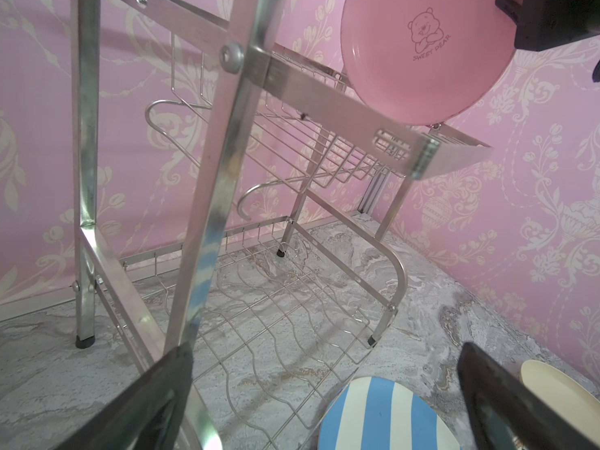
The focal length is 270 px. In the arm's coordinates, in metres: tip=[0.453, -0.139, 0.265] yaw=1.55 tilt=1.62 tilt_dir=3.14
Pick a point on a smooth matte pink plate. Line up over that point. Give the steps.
Smooth matte pink plate: pixel (424, 42)
Where the gripper would land: below the picture
Error right in the picture ≈ 0.073 m
Error up in the picture ≈ 0.303 m
Picture right, in the arm's axes = (cos(yaw), sin(yaw)) = (cos(1.55), sin(1.55)) = (0.021, 1.000)
Picture up, in the arm's axes = (-sin(yaw), cos(yaw)) = (-1.000, 0.021)
Move = error right × picture right + error up × picture up = 0.073 × (0.021, 1.000) + 0.303 × (-1.000, 0.021) = (-0.301, 0.079) m
Goal = tip + move = (0.453, -0.139) + (-0.301, 0.079) = (0.152, -0.060) m
Length of the move = √((-0.301)² + 0.079²) = 0.311 m
Lined up before the move (within 0.02 m)? 0.311 ≥ 0.02, so no
